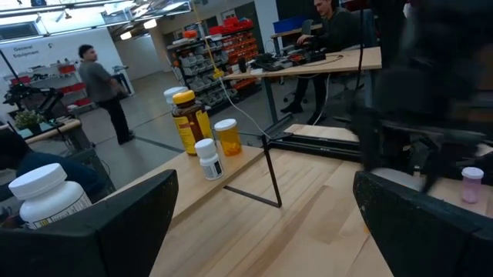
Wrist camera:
Does the small white bottle at [55, 197] have to be shifted right or left in the frame to come in line with the gripper? Answer: right
In which horizontal direction must the white cap at [41, 179] be translated to be centred in the frame? Answer: right
In the photo, which way is toward the small white bottle at [55, 197] for the gripper, vertically speaking? Answer: down
